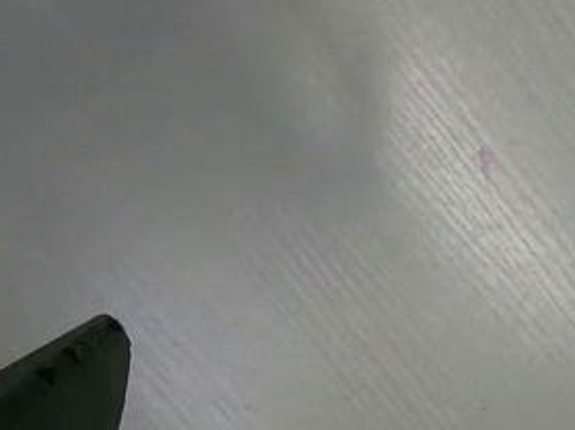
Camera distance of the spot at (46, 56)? approximately 297 mm
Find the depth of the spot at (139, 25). approximately 295 mm
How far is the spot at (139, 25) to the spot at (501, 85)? approximately 135 mm
